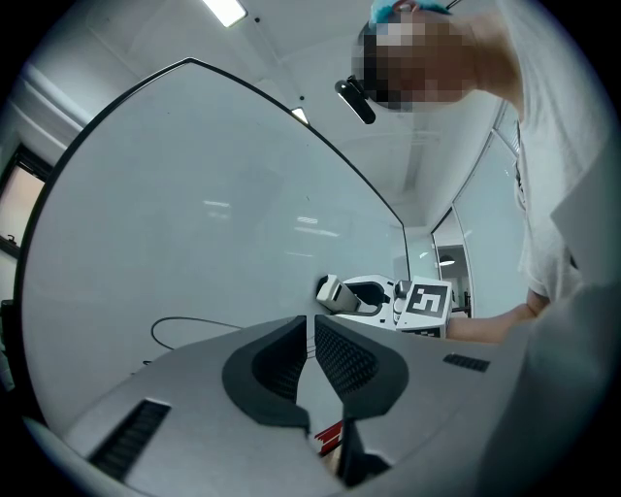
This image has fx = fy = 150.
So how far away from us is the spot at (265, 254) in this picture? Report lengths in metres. 0.210
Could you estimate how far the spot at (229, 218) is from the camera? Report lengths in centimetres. 18.4
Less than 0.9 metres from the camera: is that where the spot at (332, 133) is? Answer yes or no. No
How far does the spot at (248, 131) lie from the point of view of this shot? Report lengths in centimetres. 22.5
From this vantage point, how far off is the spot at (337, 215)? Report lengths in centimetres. 35.5
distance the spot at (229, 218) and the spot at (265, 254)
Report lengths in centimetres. 7.2
